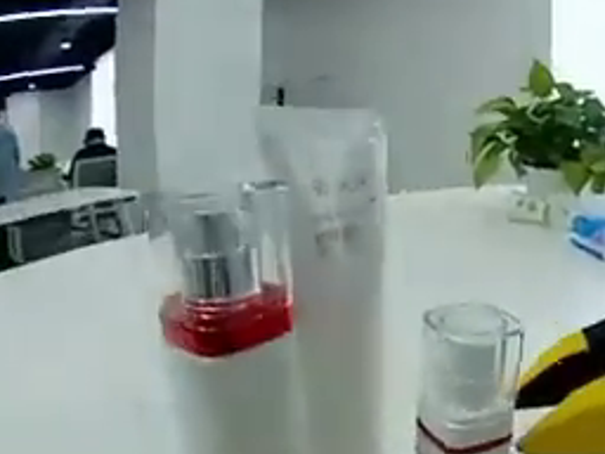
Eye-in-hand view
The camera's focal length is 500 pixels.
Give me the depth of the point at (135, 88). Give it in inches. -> The depth is 112.4 in.
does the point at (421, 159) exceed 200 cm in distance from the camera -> Yes.
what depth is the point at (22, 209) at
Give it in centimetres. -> Approximately 239.7 cm.
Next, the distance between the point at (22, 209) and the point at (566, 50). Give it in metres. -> Best guess: 2.881 m.
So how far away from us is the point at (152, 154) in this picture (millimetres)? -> Maybe 2762 mm.
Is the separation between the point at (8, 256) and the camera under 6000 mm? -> Yes.
